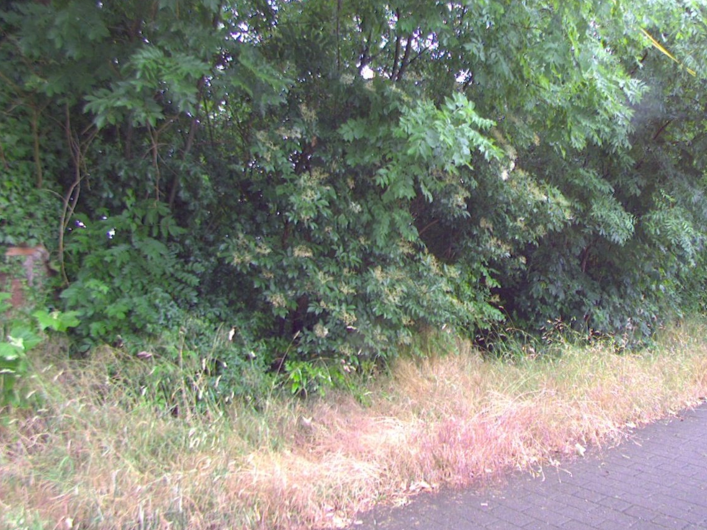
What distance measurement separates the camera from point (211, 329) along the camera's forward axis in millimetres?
4560

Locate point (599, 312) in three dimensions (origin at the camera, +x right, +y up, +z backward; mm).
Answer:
(3113, -577, -7621)

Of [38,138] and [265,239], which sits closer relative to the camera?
[38,138]

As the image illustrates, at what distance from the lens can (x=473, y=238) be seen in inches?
237

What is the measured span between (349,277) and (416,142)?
6.58 feet

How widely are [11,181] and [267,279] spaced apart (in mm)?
1800

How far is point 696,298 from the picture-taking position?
10.8 meters

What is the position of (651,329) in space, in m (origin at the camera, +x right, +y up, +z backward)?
(5.05, -1.06, -10.21)

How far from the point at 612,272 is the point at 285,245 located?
6825 millimetres

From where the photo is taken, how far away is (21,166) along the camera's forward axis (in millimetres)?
4142

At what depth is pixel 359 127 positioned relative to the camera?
4.45 metres

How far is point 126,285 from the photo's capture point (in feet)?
14.5

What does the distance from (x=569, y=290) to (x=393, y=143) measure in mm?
5097

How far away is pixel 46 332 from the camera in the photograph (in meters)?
4.03

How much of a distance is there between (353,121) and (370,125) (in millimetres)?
133

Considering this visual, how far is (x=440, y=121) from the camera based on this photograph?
366 centimetres

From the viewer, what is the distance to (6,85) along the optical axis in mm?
3941

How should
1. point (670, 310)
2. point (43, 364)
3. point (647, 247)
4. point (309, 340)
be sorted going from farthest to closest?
point (670, 310) > point (647, 247) > point (309, 340) > point (43, 364)

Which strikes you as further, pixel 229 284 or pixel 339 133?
pixel 229 284

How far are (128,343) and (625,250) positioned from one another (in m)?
7.06

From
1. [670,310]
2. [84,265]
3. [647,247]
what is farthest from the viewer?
[670,310]

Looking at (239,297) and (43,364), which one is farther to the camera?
(239,297)

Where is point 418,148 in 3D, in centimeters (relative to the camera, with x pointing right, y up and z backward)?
(38, 66, -359)
